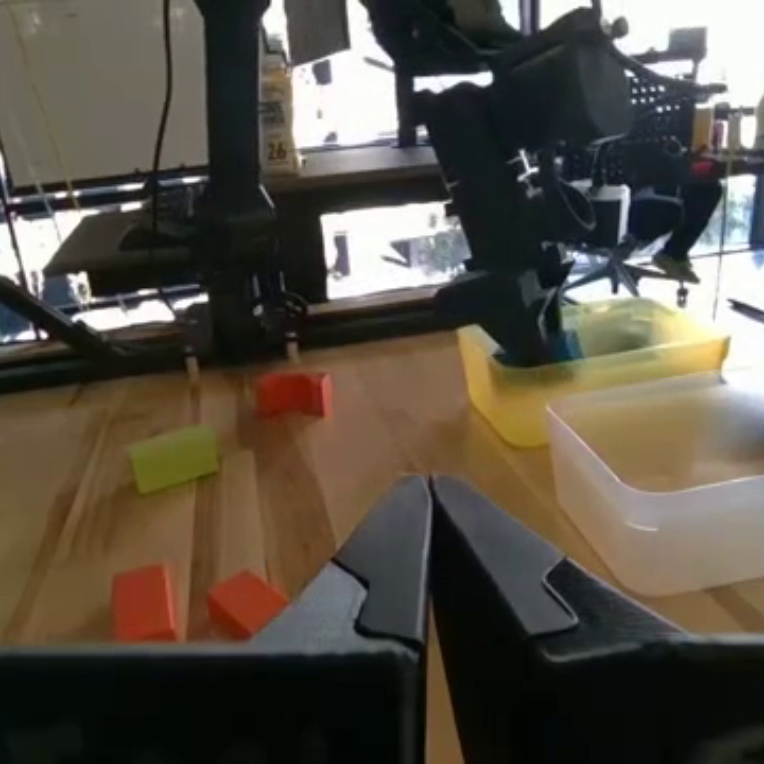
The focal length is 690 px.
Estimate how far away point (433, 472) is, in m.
0.496
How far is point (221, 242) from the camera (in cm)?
69.1
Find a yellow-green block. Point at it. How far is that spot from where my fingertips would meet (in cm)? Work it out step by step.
Where the fingertips would meet: pixel (431, 501), depth ≈ 10.9 cm
Yellow-green block: pixel (175, 457), depth ≈ 50.5 cm
Ahead = object depth − fingertip depth = 50.5 − 10.9 = 39.6 cm
Right of the fingertips ≈ -15.1 cm
Down from the fingertips ≈ 3.5 cm
Total distance = √(ahead² + right² + down²) = √(39.6² + (-15.1)² + 3.5²) = 42.5 cm
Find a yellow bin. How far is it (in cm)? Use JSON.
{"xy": [661, 349], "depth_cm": 50.2}
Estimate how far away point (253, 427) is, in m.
0.590
